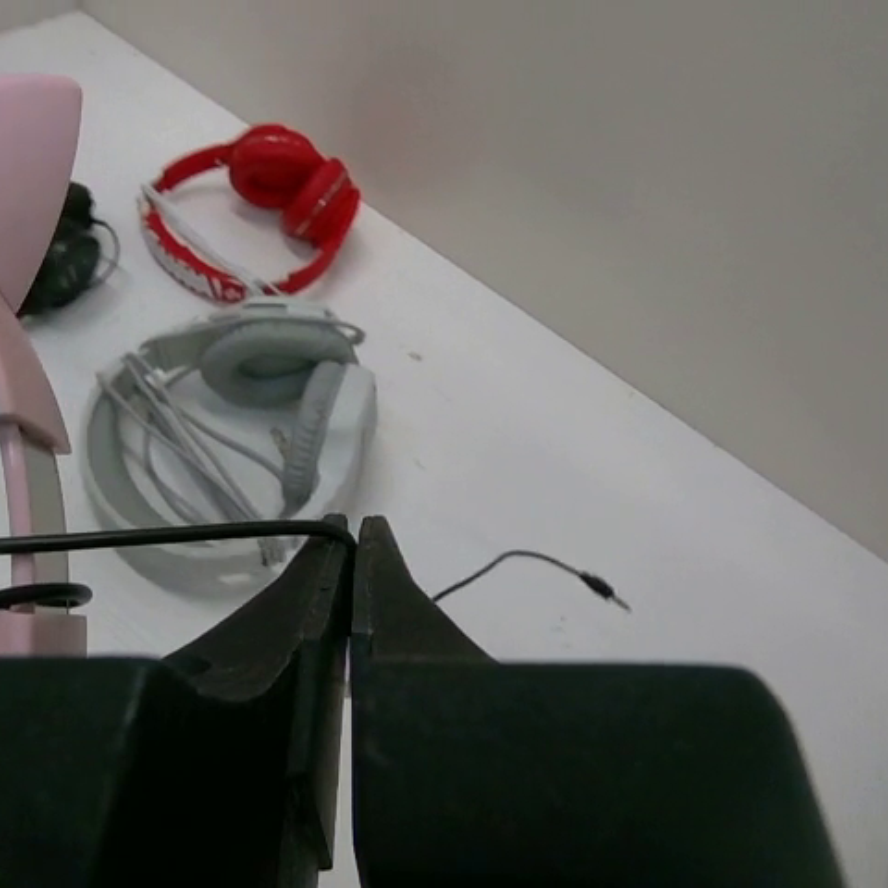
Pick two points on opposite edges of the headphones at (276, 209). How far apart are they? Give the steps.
Real size ≈ 18.9 cm
Opposite edges: (158, 260), (348, 178)
Size in the image = √((348 - 158)² + (260 - 178)²) = 207 px
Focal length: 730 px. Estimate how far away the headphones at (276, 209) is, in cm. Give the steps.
Depth = focal length × real size / size in the image = 730 × 18.9 / 207 = 66.7 cm
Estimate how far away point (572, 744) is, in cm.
3.1
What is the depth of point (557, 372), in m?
0.719
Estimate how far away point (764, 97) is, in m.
0.521
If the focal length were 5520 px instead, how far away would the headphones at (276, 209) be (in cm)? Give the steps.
Depth = focal length × real size / size in the image = 5520 × 18.9 / 207 = 504.0 cm
